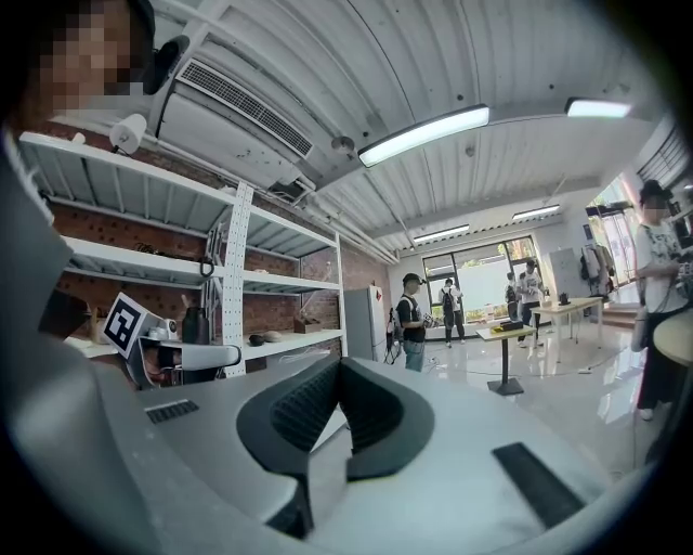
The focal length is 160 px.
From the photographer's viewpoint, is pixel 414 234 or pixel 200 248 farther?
pixel 414 234

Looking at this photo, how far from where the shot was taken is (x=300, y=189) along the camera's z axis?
1693 mm

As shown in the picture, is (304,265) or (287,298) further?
(304,265)

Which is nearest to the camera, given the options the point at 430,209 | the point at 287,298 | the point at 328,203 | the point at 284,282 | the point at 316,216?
the point at 284,282

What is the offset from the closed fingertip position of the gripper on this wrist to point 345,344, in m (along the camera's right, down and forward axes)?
(0.023, 0.540, 1.290)

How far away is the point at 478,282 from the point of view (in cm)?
382.3

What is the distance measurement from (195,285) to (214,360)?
3.905ft

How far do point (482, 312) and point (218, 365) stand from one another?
17.450ft

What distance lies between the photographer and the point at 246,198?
0.823 metres

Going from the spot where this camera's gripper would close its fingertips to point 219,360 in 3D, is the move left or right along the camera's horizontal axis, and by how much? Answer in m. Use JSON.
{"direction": "left", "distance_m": 0.143}

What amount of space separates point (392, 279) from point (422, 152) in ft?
12.366

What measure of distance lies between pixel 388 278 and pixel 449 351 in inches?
105.31

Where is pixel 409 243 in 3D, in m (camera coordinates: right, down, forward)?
(1.841, -0.959, 4.360)

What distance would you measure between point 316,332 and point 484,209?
3.352m

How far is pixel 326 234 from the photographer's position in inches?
101.62

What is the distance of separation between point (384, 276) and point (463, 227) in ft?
8.164

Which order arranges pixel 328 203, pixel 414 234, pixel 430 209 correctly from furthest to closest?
pixel 414 234
pixel 430 209
pixel 328 203

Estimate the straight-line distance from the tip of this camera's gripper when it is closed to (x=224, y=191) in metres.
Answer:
1.062

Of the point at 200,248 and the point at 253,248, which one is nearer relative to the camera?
the point at 200,248

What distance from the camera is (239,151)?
1.024 meters

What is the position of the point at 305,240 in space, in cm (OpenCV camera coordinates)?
(-33.6, -32.8, 139.4)

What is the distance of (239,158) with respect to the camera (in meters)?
1.094

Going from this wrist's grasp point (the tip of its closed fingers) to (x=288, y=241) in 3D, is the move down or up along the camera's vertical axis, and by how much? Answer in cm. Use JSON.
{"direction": "up", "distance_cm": 37.4}

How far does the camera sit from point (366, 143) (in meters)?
1.432

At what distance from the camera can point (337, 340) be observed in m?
2.346

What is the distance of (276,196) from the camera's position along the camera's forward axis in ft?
5.319

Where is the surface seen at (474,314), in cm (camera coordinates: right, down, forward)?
(359.2, 102.8, 375.0)
